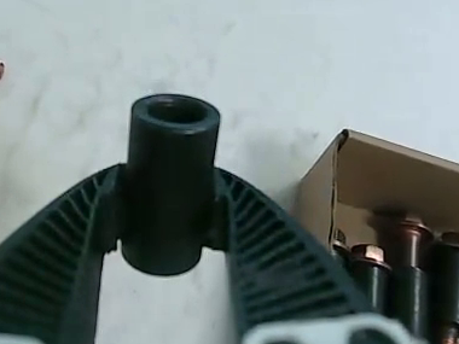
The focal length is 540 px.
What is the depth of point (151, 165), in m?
0.121
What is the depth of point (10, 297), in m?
0.087
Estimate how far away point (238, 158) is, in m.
0.276
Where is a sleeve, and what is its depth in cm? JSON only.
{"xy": [172, 182], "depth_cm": 12.1}
